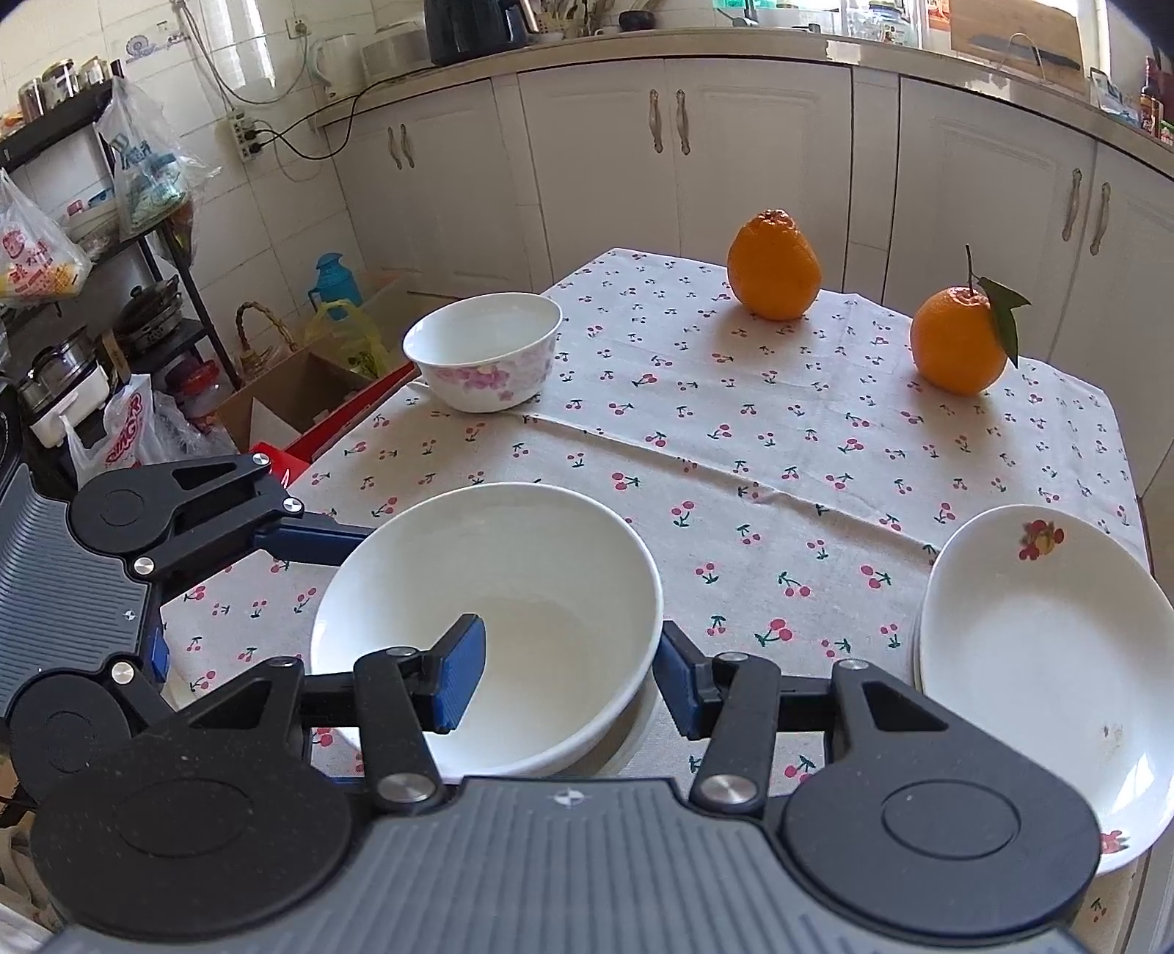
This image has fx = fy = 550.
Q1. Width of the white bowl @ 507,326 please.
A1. 9.1 cm

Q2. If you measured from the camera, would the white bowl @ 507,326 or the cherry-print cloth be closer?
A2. the cherry-print cloth

